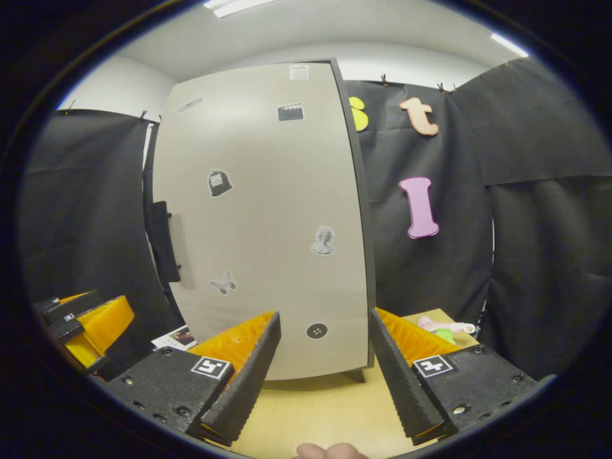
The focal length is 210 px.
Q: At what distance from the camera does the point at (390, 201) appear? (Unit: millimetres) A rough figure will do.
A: 789 millimeters
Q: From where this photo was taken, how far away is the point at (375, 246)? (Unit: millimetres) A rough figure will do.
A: 812 millimeters
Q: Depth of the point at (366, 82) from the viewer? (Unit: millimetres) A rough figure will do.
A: 756 millimeters
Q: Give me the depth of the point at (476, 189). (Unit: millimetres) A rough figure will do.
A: 702 millimeters
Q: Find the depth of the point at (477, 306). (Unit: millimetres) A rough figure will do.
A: 741 millimeters
